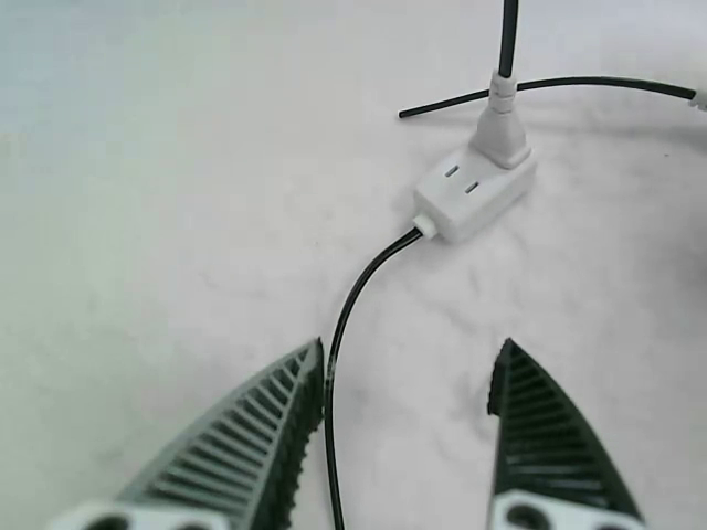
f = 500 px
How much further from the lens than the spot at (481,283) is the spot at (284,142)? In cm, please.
around 5.4 cm
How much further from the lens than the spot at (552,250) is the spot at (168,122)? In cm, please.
around 8.2 cm
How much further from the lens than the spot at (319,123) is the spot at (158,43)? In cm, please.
around 5.7 cm
